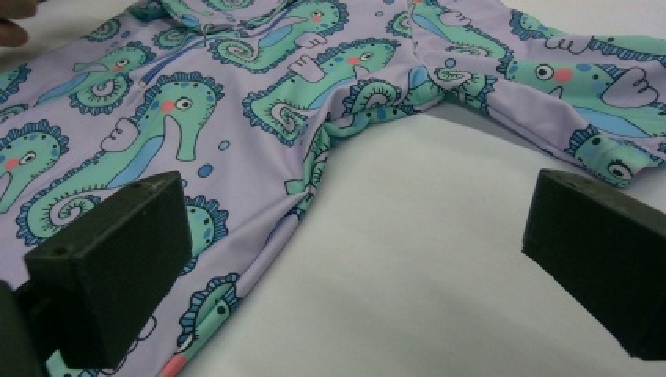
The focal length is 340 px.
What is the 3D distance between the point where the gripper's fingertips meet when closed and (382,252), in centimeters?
3.4

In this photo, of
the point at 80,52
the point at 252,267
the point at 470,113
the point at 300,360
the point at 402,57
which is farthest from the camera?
the point at 80,52

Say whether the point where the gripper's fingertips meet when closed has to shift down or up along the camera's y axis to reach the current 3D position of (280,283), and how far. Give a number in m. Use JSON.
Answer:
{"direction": "down", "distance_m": 0.031}

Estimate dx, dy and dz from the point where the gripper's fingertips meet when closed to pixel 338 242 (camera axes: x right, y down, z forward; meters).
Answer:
(-0.006, 0.016, 0.032)

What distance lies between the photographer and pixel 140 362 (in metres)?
0.11

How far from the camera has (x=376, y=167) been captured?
0.555 ft

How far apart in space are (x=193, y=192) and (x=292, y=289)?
7.1 cm

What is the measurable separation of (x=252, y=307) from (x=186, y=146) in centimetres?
9.7

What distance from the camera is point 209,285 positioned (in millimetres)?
126

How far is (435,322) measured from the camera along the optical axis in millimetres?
118

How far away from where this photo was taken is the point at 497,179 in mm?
156

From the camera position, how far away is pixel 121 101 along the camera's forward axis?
0.660 feet

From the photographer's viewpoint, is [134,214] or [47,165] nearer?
[134,214]

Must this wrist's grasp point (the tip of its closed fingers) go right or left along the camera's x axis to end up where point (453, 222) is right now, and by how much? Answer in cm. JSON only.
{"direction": "right", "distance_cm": 4.2}

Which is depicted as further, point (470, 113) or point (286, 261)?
point (470, 113)

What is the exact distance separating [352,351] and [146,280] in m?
0.07

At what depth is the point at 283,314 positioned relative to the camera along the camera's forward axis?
0.414 feet

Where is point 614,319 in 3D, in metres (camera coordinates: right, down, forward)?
(0.057, 0.026, 0.068)

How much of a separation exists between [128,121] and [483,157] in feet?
0.65

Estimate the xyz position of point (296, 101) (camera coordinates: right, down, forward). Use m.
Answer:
(-0.021, -0.050, 0.196)

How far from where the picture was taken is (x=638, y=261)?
6.3cm

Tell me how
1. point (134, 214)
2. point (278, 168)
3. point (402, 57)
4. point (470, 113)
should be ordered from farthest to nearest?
point (402, 57)
point (470, 113)
point (278, 168)
point (134, 214)

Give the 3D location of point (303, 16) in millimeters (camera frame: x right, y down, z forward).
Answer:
(-22, -134, 265)

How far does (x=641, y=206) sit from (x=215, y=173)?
15.7 cm

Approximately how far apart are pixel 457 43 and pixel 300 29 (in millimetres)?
113

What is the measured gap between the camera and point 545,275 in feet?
0.41

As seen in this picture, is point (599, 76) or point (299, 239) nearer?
point (299, 239)
